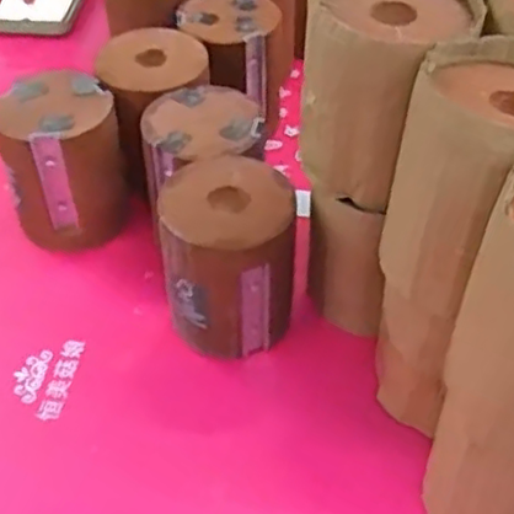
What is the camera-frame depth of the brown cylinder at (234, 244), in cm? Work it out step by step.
Edge pixels: (226, 154), (225, 358)
Physical size across the view ≈ 12.6 cm
Size in pixels = √((226 - 225)² + (358 - 154)²) = 204 px
Focal length ≈ 810 px
Depth = focal length × physical size / size in pixels = 810 × 12.6 / 204 = 50.0 cm
